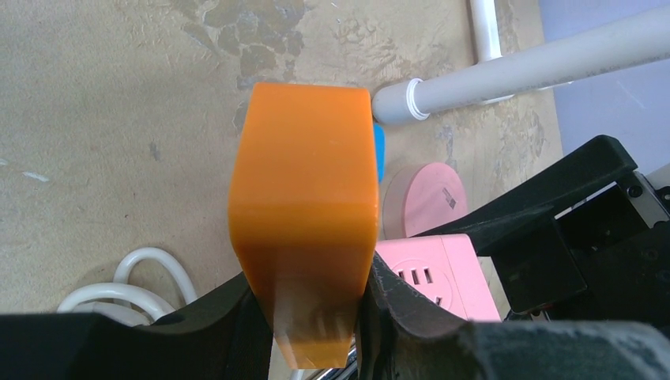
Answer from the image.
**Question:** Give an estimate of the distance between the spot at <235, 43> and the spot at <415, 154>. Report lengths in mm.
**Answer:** Approximately 200 millimeters.

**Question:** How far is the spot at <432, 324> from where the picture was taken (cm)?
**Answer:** Approximately 7.0 centimeters.

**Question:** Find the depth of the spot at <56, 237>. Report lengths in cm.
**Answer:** Approximately 16.6 centimeters.

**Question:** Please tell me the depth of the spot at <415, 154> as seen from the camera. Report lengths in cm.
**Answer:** Approximately 34.5 centimeters.

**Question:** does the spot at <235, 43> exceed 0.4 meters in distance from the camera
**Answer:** Nope.

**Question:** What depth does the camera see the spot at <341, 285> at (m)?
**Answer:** Approximately 0.090 meters.

